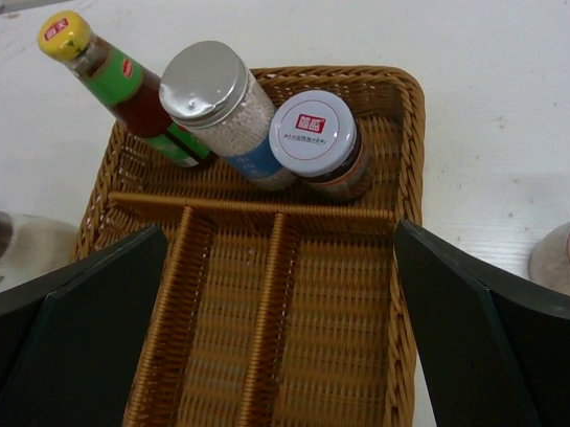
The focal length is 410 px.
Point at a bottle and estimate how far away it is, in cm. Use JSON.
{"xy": [121, 84], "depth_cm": 29.8}
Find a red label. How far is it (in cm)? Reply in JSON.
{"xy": [308, 122], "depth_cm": 28.8}
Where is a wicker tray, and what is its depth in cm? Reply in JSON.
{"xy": [280, 327], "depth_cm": 32.6}
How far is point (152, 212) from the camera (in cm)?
38.8
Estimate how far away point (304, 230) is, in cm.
35.5
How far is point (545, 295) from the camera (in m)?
0.079
